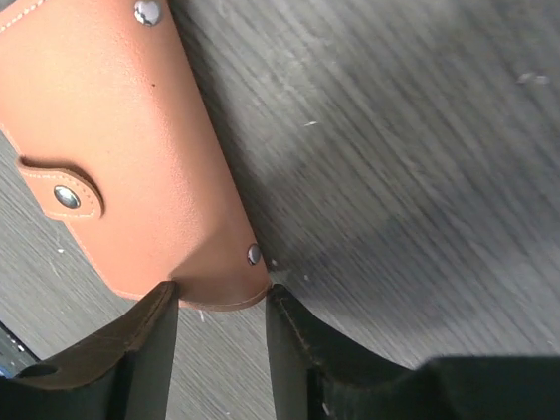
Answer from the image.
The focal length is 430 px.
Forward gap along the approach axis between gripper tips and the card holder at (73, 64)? The forward offset of the card holder at (73, 64) from the gripper's fingertips along the approach axis is 22 mm.
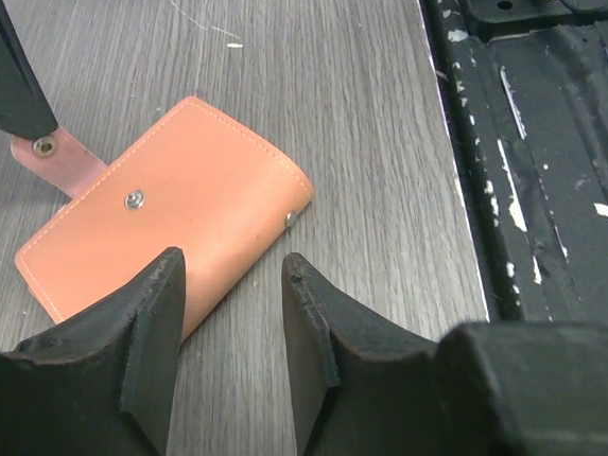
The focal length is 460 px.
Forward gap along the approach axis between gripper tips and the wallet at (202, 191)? The forward offset of the wallet at (202, 191) from the gripper's fingertips along the approach axis is 37 mm.
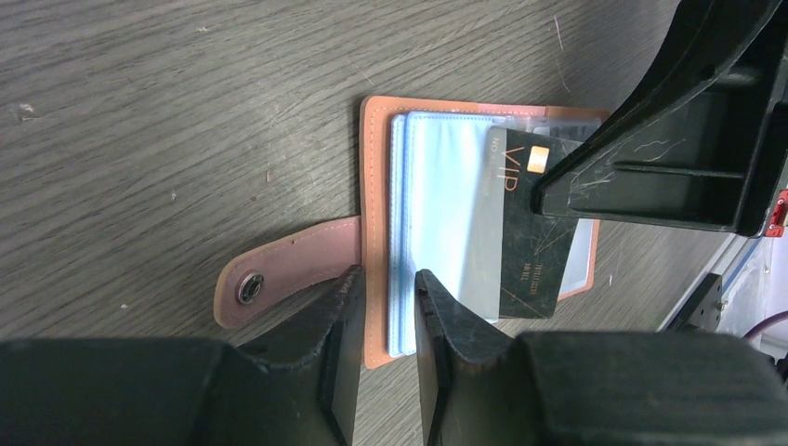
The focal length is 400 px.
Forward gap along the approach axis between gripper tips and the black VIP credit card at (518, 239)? The forward offset of the black VIP credit card at (518, 239) from the gripper's fingertips along the approach axis is 29 mm.
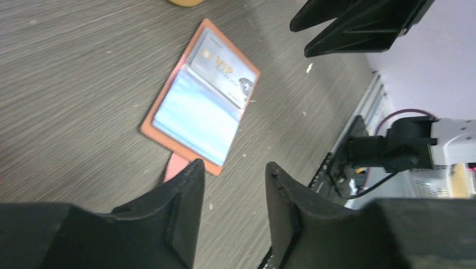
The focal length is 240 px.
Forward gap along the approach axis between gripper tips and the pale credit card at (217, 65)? The forward offset of the pale credit card at (217, 65) from the gripper's fingertips along the approach axis is 165 mm.
